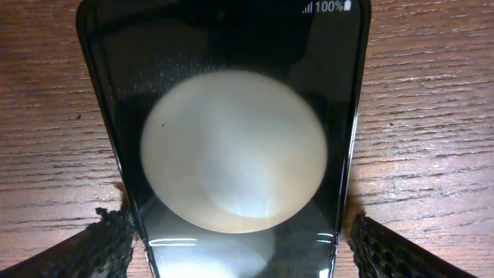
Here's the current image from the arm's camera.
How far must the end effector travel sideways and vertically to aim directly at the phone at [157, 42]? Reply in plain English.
Approximately 0.9 in to the left and 2.6 in up.
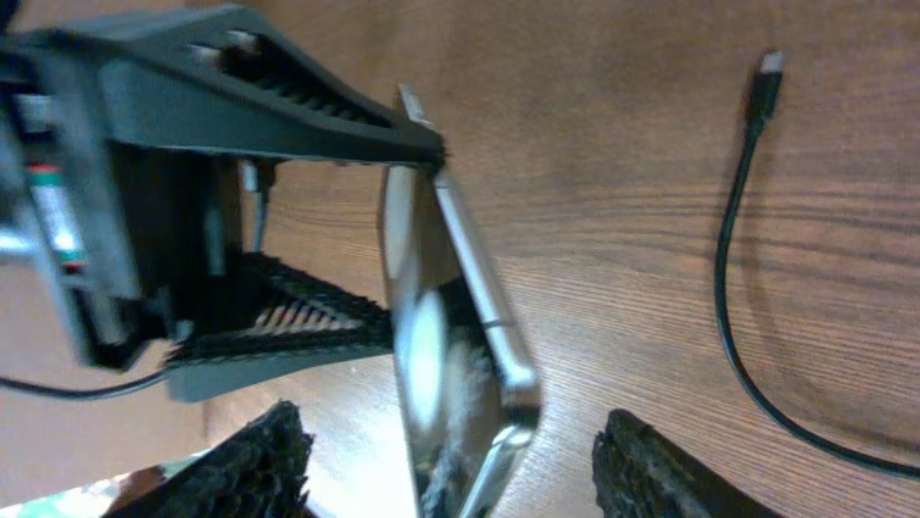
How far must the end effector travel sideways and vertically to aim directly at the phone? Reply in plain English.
Approximately 0.1 in to the right and 0.5 in up.
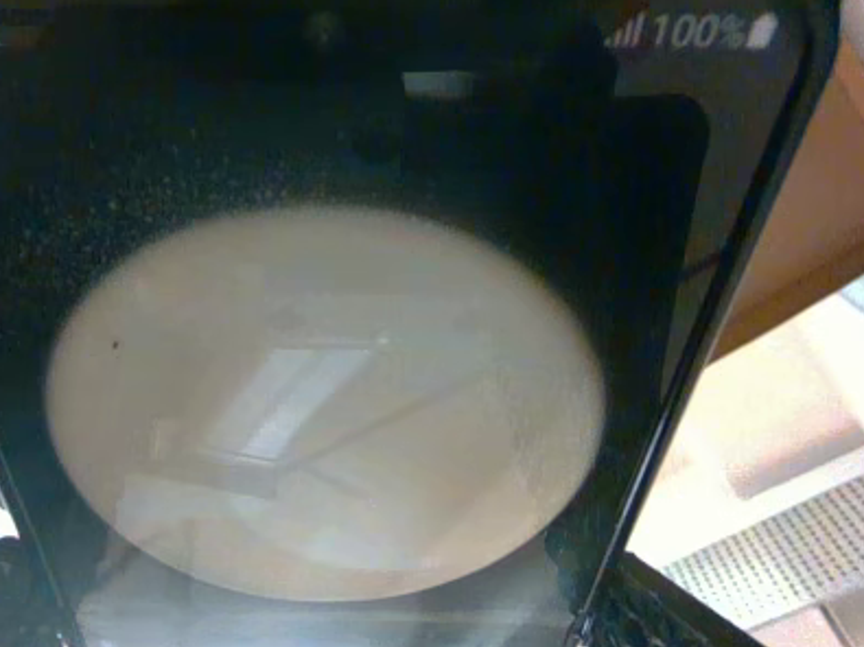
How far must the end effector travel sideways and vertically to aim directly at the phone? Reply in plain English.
Approximately 0.1 in to the right and 2.2 in up.
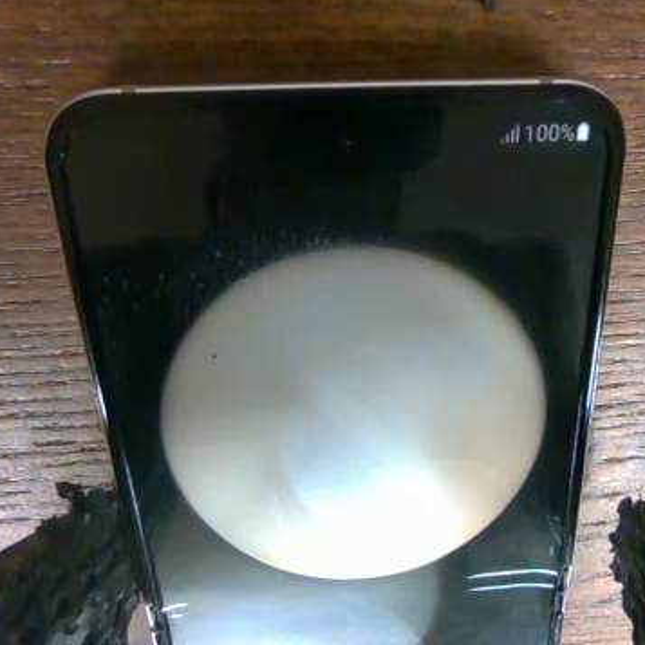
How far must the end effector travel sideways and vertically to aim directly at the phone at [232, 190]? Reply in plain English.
Approximately 0.7 in to the left and 2.2 in up.
